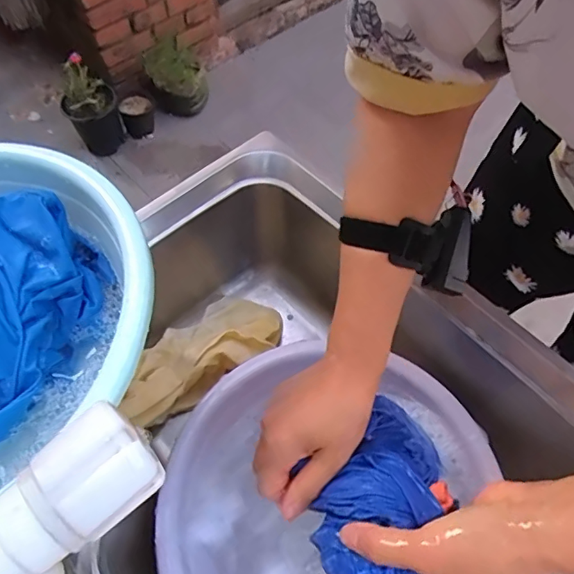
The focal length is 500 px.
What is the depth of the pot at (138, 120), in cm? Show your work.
Opposite edges: (136, 95), (136, 139)
True size ≈ 14.3 cm
Size in pixels = 139 − 95 = 44 px
Distance from the camera = focal length × true size ÷ size in pixels = 500 × 14.3 ÷ 44 = 162.5 cm
